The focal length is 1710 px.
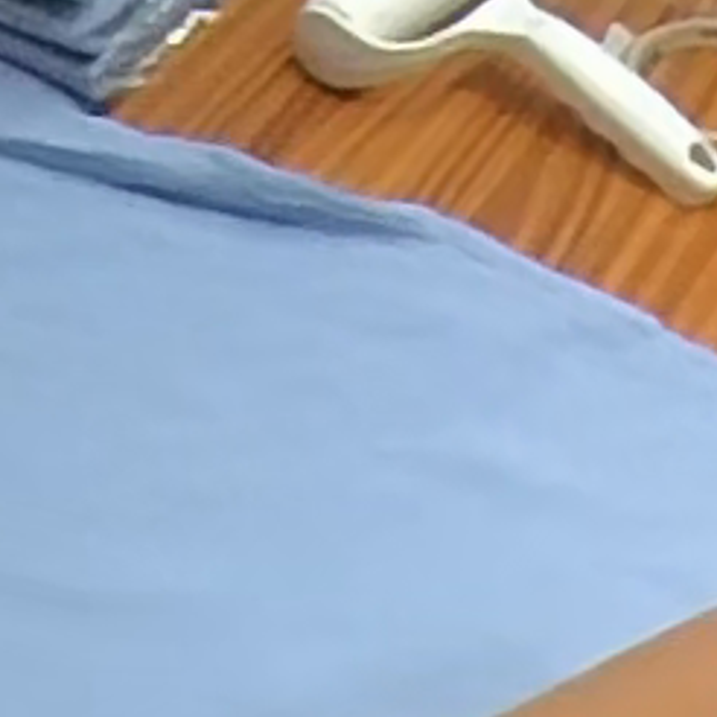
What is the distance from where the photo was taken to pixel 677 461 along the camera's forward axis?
63.6 cm

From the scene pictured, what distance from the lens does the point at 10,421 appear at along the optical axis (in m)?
0.631

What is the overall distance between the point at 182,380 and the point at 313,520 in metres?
0.085

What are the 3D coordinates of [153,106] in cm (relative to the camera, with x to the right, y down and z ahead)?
(-8.8, -10.8, 72.5)

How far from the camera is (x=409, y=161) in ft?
2.469

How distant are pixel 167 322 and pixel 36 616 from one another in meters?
0.147

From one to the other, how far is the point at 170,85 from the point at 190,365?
0.480 ft

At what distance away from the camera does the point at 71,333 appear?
66.0 centimetres

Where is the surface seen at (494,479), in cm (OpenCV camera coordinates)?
(4.9, 4.4, 62.4)

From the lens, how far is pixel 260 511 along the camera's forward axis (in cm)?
60.8

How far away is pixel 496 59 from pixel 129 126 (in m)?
0.167

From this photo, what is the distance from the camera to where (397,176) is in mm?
752

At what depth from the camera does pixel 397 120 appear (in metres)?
0.756

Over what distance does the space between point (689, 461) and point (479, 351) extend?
90 mm

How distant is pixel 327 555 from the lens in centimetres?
59.3

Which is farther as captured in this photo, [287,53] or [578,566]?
[287,53]

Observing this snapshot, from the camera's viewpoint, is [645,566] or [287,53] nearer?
[645,566]

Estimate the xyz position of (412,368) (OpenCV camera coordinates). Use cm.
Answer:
(2.0, 0.4, 66.2)

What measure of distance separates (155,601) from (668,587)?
0.175 metres

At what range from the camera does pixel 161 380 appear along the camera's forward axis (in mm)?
650
